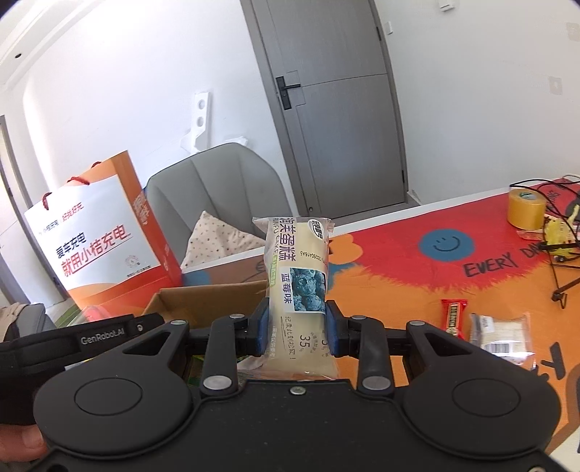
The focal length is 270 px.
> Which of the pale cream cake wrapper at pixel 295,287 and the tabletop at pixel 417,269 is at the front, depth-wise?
The pale cream cake wrapper.
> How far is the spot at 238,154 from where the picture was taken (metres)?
~0.884 metres.
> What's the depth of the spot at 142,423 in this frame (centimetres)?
~3.8 centimetres.
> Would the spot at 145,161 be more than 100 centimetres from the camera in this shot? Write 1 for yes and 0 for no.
1
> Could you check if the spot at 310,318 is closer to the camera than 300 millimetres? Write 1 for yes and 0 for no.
1
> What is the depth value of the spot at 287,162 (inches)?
~71.5 inches.
